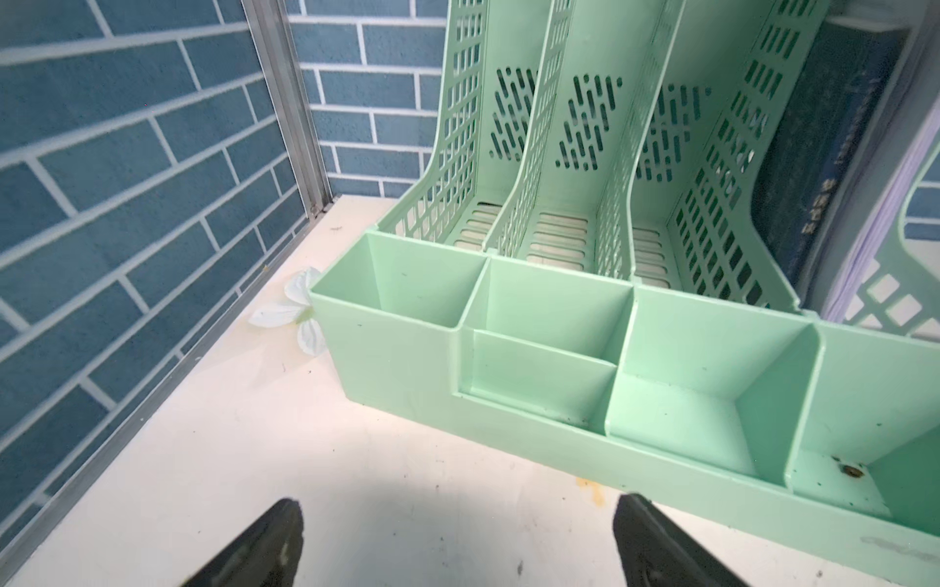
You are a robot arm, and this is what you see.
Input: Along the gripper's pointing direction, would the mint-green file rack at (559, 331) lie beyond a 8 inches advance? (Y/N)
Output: N
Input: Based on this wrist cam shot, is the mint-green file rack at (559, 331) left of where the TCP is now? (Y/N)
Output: N
